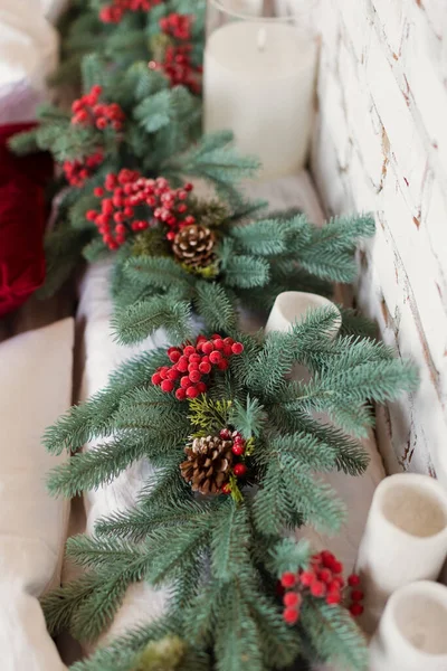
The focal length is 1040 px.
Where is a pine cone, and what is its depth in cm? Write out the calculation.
Location: (208, 464)
Endpoints: (198, 491), (218, 436)
Apparent size = √((218 − 198)² + (491 − 436)²) = 59 px
Real size ≈ 5.4 cm
Depth = focal length × real size ÷ apparent size = 1040 × 5.4 ÷ 59 = 95.2 cm
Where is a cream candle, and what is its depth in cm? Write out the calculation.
Location: (262, 91)
Endpoints: (244, 20), (283, 175)
Apparent size = √((283 − 244)² + (175 − 20)²) = 160 px
Real size ≈ 20.9 cm
Depth = focal length × real size ÷ apparent size = 1040 × 20.9 ÷ 160 = 135.8 cm
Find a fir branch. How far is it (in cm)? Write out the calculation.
Location: (101, 405)
Endpoints: (49, 451), (163, 350)
Apparent size = √((163 − 49)² + (451 − 350)²) = 152 px
Real size ≈ 14.9 cm
Depth = focal length × real size ÷ apparent size = 1040 × 14.9 ÷ 152 = 101.9 cm
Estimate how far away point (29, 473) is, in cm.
105.1
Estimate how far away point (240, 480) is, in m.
1.00
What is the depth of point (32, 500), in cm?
102.9
